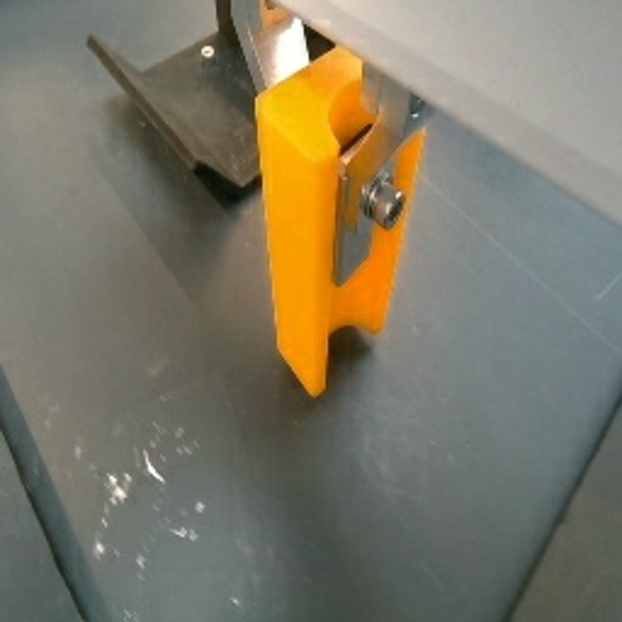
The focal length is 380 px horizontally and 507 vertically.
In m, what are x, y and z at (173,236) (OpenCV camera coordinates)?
(-0.076, -0.033, 0.222)

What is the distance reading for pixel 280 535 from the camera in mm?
158

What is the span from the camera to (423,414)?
0.603 ft

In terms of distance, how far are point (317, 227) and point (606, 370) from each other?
0.179 metres

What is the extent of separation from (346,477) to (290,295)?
0.221ft

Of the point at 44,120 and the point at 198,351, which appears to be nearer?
the point at 198,351

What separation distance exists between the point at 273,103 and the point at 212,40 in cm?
22.6

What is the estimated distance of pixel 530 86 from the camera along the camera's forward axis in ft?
0.200

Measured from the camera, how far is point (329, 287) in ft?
0.470

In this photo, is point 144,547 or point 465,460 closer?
point 144,547

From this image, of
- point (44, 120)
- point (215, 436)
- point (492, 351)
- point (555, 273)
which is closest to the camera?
point (215, 436)

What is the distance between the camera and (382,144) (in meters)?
0.111

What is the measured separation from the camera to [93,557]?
0.496 feet

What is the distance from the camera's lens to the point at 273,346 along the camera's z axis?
0.195 m

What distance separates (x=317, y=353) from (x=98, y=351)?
11.2 cm

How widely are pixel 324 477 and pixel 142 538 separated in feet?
0.257

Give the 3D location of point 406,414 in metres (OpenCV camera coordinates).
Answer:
(0.050, 0.037, 0.183)

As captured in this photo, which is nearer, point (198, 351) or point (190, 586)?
point (190, 586)

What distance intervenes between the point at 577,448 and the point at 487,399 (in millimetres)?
43

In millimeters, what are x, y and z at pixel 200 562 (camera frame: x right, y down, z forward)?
(-42, 76, 152)

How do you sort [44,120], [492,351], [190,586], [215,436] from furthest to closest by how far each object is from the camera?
[44,120] > [492,351] > [215,436] > [190,586]

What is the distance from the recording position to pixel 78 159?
246mm

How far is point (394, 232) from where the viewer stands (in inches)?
6.18
